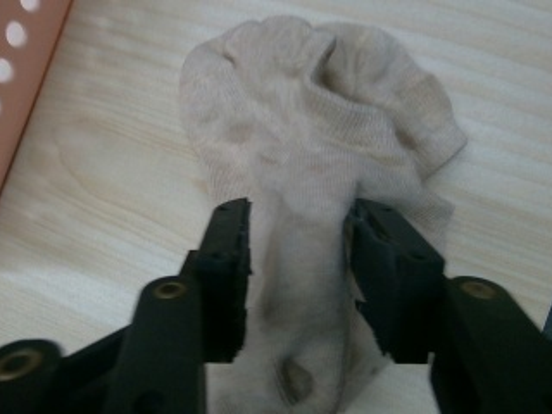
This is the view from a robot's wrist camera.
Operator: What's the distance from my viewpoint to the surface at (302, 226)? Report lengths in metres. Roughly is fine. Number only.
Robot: 0.10
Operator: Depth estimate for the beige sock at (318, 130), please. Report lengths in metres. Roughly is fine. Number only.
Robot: 0.12
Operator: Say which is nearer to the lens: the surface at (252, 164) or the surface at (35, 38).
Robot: surface at (252, 164)
